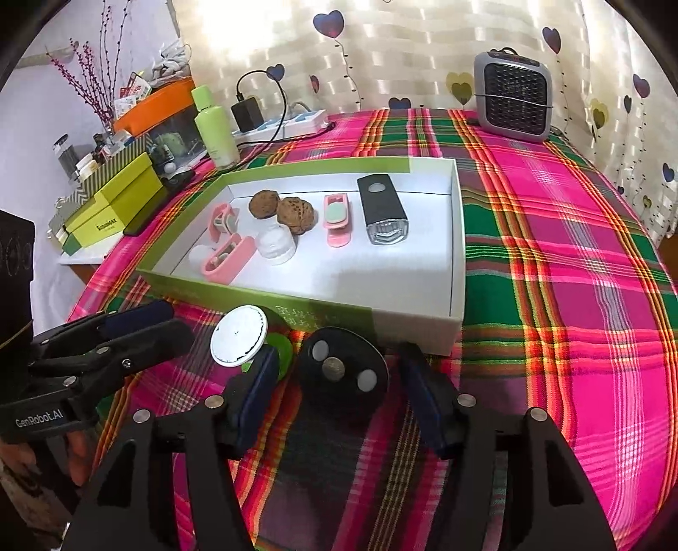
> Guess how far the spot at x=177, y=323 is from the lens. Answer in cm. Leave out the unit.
11.1
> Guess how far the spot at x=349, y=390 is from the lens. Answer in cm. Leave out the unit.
10.4
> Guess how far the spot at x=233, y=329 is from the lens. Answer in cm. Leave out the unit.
11.7
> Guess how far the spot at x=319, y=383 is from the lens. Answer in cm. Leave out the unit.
10.8
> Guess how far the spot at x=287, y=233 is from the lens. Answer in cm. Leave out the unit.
18.0
